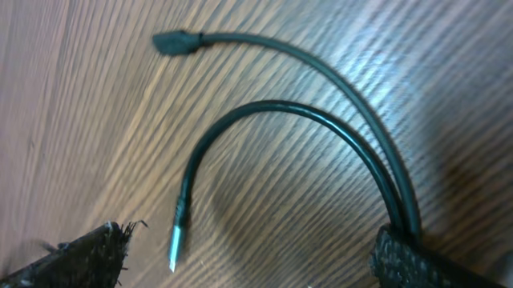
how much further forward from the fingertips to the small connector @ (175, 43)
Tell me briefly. 8.0 cm ahead.
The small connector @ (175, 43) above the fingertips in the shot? Yes.
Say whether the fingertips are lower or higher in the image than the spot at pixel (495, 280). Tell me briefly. The fingertips are higher in the image.
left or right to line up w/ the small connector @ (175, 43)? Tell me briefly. Going by the photo, left.
